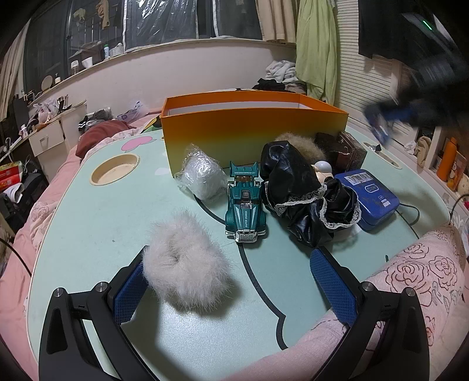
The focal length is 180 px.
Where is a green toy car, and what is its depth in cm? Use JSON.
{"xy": [245, 219], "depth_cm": 11.8}
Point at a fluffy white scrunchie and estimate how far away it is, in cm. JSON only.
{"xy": [186, 268], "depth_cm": 8.0}
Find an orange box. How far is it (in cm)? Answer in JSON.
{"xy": [230, 124], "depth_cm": 16.3}
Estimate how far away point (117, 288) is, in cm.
6.2
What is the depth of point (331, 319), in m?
0.07
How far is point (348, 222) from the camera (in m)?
0.11
